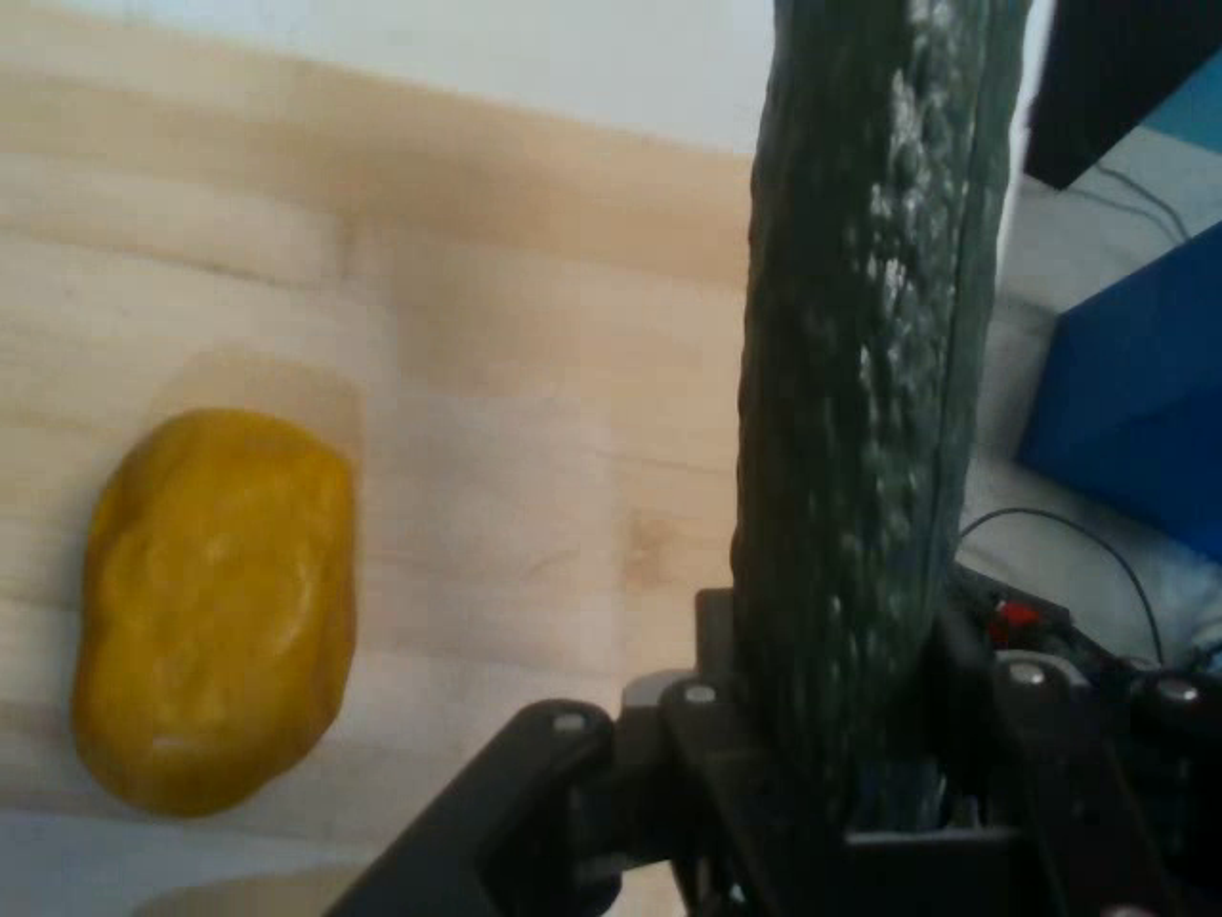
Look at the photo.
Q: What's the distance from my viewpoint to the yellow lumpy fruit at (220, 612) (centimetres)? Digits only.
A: 25.6
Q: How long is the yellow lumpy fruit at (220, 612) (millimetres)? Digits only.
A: 94
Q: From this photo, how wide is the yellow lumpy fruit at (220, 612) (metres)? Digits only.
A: 0.061
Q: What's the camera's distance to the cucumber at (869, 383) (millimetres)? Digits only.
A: 139
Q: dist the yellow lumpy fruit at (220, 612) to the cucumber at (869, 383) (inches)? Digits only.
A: 6.8
